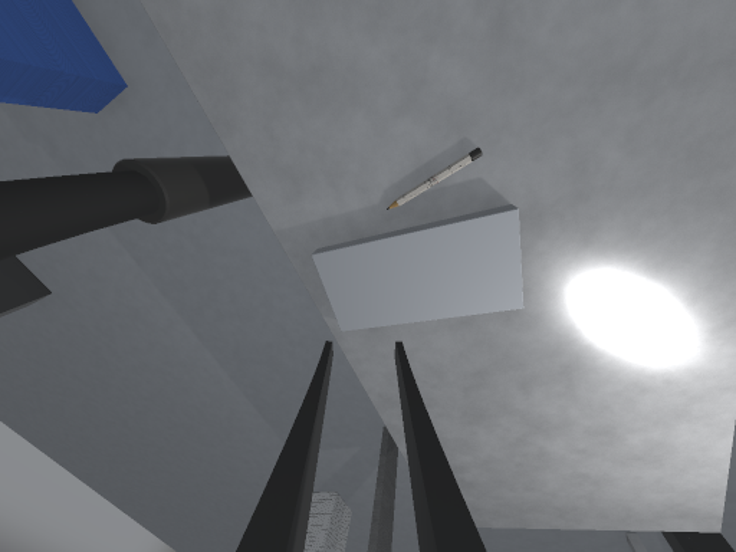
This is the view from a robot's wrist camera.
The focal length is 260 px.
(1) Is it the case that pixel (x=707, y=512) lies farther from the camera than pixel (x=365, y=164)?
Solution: Yes.
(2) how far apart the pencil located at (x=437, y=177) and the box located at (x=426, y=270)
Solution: 11.4 cm.
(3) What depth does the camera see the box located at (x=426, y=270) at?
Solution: 33.4 cm.
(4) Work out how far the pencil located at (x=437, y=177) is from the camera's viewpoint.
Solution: 29.8 cm.
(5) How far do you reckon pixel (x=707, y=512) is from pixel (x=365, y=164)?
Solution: 86.5 cm.
